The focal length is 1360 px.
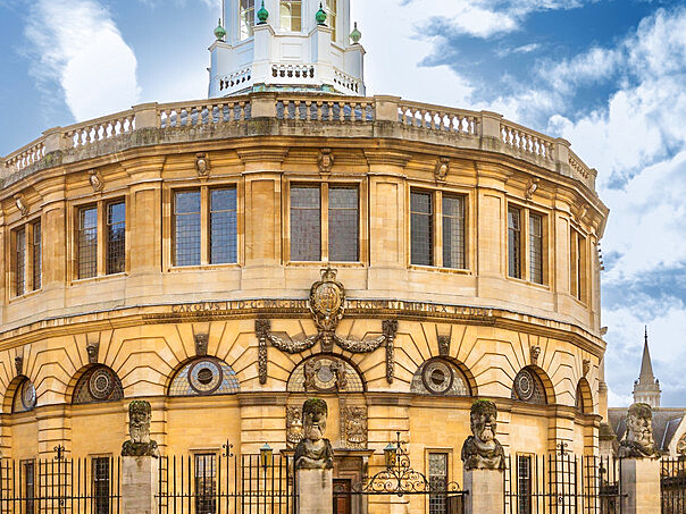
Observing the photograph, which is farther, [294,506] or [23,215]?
[23,215]

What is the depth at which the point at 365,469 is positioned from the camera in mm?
36278

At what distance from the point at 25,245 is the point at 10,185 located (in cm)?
194

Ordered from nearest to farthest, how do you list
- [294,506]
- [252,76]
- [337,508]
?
[294,506] < [337,508] < [252,76]

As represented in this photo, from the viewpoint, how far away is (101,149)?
39412 mm

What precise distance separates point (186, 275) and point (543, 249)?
11126 millimetres

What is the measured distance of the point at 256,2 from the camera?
49.9 meters

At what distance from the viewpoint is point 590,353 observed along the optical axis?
43.6m

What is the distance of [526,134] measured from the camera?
134ft

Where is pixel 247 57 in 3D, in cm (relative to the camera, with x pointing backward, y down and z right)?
(-4975, -738, -354)

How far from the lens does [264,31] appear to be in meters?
48.8

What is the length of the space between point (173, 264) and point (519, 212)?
10.5m

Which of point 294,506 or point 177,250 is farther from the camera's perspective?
point 177,250

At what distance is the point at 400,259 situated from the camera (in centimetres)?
3776

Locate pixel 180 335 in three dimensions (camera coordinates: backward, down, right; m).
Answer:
(-37.33, 2.16, -4.49)

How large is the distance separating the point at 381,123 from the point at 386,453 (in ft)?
29.8

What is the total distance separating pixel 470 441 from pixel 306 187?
1179cm

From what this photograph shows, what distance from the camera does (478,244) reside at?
3889cm

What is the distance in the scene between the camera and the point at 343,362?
122ft

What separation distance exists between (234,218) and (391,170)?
4593 millimetres

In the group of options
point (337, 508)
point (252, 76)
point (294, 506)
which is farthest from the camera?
point (252, 76)

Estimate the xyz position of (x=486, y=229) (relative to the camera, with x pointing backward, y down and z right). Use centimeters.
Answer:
(-3907, -79, 412)
